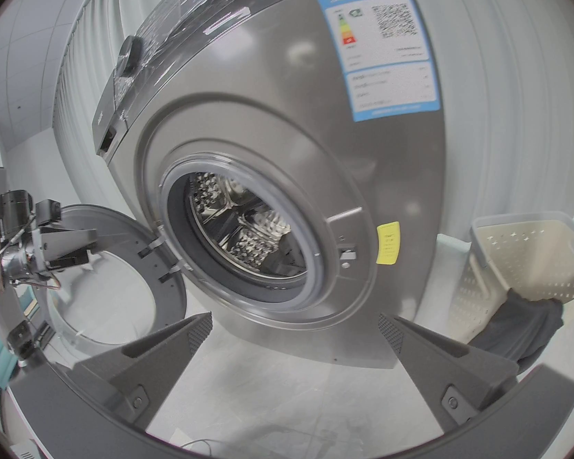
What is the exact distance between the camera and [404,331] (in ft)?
0.228

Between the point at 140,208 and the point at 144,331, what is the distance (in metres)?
0.330

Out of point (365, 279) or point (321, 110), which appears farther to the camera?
point (365, 279)

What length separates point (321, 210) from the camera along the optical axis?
18.7cm

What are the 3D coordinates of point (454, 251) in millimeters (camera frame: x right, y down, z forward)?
(741, 101, 605)

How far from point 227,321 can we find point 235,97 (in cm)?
60.6

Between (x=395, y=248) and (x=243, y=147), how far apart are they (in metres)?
0.193

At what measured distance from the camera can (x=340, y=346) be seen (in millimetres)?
361

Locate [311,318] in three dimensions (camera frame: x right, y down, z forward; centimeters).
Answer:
(4.7, 17.5, 32.9)

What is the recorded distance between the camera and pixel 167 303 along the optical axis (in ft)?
1.258

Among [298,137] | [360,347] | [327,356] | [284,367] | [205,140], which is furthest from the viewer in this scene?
[284,367]

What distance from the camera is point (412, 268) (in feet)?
0.574

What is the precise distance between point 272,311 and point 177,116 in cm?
38.1

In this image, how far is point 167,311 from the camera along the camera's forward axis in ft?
1.276

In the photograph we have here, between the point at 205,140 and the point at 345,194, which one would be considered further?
the point at 205,140

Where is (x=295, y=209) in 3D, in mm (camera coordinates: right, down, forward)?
(10, -23, 196)

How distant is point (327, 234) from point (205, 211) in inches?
19.56

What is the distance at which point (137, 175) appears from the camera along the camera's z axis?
0.891 ft

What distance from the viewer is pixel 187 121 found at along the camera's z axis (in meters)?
0.176

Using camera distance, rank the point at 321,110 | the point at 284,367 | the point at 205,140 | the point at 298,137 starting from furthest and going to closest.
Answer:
1. the point at 284,367
2. the point at 205,140
3. the point at 298,137
4. the point at 321,110

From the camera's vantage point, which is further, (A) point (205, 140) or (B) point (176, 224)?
(B) point (176, 224)

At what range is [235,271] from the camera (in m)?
0.438

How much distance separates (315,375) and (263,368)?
0.590ft
